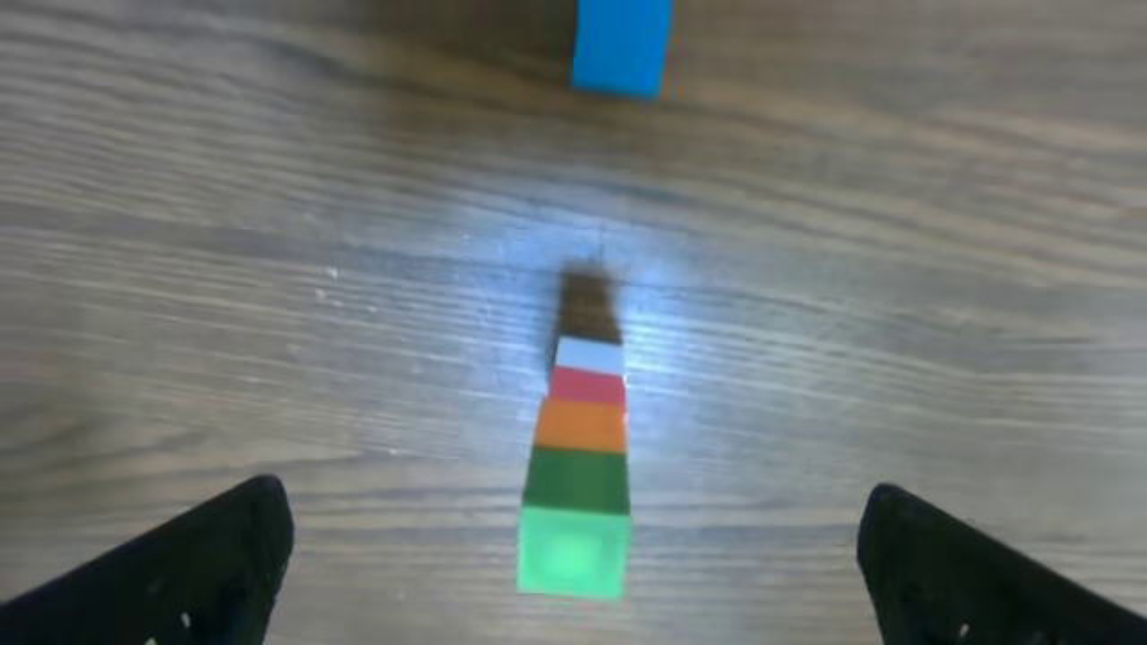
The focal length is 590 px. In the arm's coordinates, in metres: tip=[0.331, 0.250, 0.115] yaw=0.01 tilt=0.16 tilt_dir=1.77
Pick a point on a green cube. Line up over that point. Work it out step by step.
Green cube: at (570, 540)
Going straight down, the gripper lands at: (587, 293)
Offset right in the image ≈ -0.001 m
Offset up in the image ≈ -0.030 m
Image right, in the arm's axes = (cos(yaw), sin(yaw)) = (cos(0.01), sin(0.01)) = (1.000, 0.010)
Image up, in the arm's axes = (-sin(yaw), cos(yaw)) = (-0.010, 1.000)
Move = offset right × image right + offset up × image up = -0.001 × (1.000, 0.010) + (-0.030) × (-0.010, 1.000) = (-0.001, -0.030) m
Goal = tip + move = (0.331, 0.250) + (-0.001, -0.030) = (0.330, 0.220) m
Length of the move = √((-0.001)² + (-0.030)²) = 0.030 m
Lined up before moving (within 0.02 m)? 0.030 ≥ 0.02, so no
